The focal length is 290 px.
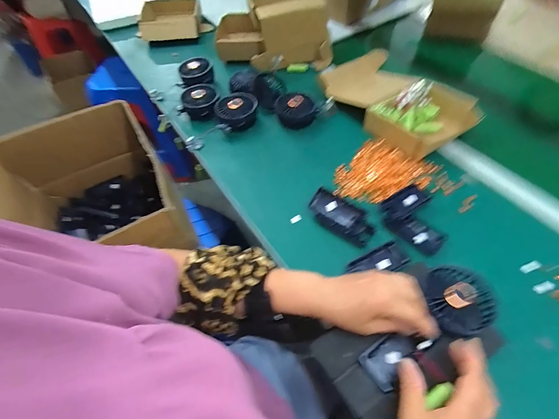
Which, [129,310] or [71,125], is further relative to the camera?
[71,125]

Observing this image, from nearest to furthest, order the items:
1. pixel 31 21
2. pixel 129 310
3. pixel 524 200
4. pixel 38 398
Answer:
pixel 38 398, pixel 129 310, pixel 524 200, pixel 31 21

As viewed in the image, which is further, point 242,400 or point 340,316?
point 340,316

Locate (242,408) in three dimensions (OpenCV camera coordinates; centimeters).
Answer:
(-3.2, 17.2, 24.4)

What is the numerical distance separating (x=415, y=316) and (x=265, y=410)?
0.603ft

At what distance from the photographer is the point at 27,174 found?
61.9cm

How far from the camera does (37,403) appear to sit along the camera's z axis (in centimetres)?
15.0

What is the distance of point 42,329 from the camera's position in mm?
173

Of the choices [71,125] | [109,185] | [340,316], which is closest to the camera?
[340,316]

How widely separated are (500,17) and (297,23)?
69.0cm

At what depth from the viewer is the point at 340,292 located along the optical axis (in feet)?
1.085

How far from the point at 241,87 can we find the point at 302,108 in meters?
0.177

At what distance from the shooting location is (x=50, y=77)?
186.0cm

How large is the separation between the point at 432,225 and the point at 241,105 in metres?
0.443

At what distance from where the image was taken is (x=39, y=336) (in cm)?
17.1

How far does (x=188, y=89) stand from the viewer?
68.4 cm

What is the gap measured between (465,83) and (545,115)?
0.234 metres

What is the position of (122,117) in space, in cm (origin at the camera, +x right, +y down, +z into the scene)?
(-33.3, -19.6, 62.3)

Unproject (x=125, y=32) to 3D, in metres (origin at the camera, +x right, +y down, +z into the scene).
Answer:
(-0.485, -0.562, 0.932)

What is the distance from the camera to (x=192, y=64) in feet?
2.368

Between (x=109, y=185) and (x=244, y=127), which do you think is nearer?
(x=244, y=127)

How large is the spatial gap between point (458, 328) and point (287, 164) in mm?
417

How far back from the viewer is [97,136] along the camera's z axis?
0.642m
